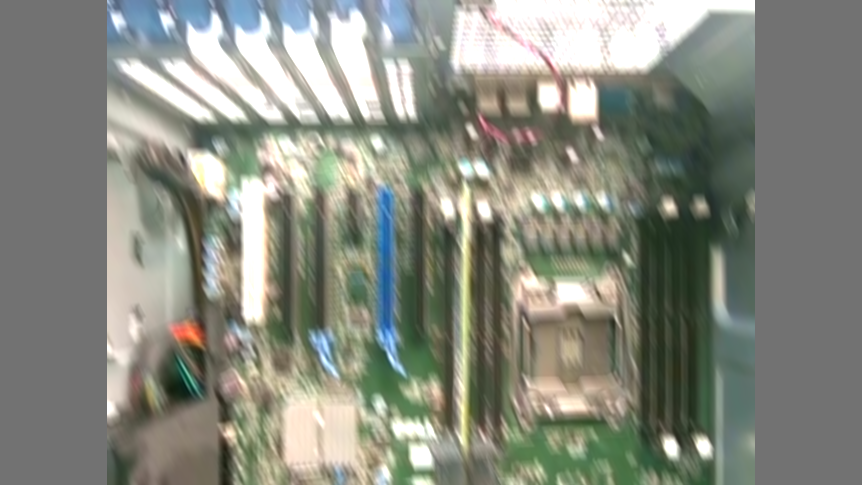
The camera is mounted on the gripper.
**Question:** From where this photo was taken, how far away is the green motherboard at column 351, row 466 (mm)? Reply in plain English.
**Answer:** I'd say 307 mm.

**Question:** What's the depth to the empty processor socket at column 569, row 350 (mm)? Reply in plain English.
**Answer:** It's roughly 314 mm from the lens.

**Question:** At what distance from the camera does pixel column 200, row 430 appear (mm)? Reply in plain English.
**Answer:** Looks like 267 mm.

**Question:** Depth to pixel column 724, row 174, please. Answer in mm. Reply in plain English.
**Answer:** It's roughly 305 mm from the lens.

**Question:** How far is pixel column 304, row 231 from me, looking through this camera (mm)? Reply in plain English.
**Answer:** Maybe 322 mm.

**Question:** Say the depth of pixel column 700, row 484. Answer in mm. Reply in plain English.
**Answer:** About 312 mm.

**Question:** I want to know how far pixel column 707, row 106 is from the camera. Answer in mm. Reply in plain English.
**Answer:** Roughly 277 mm from the viewpoint.

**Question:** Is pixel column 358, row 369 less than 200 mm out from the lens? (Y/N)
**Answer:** N

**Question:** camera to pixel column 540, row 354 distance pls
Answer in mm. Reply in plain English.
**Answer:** Pixel column 540, row 354 sits about 314 mm away.

